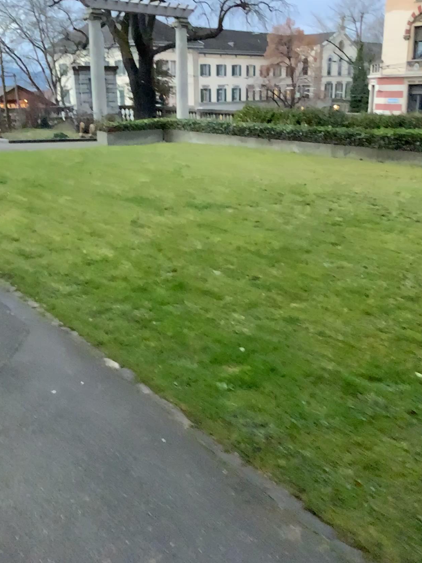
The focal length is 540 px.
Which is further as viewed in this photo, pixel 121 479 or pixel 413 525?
pixel 121 479

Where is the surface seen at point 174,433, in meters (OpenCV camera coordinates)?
(-0.17, 0.71, 2.55)

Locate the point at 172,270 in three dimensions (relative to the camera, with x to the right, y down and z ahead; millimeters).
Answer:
(-334, -91, 4685)

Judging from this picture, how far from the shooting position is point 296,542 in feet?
6.26

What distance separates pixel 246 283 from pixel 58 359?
1676mm

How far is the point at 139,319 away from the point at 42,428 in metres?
1.30

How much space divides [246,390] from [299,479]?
0.71 m

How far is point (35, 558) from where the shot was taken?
6.07ft

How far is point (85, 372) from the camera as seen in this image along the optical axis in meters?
3.09

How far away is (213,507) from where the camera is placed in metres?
2.08

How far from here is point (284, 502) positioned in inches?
82.7

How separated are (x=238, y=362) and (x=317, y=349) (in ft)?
1.62

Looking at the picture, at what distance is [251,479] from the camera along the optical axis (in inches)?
88.2

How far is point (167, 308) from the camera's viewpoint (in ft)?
12.8

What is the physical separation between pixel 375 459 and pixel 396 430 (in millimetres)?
245

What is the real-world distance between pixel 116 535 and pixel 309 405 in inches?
45.5

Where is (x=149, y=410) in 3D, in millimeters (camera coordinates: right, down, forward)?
(-307, 644, 2725)

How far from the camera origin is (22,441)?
248cm

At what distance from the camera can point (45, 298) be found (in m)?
4.18
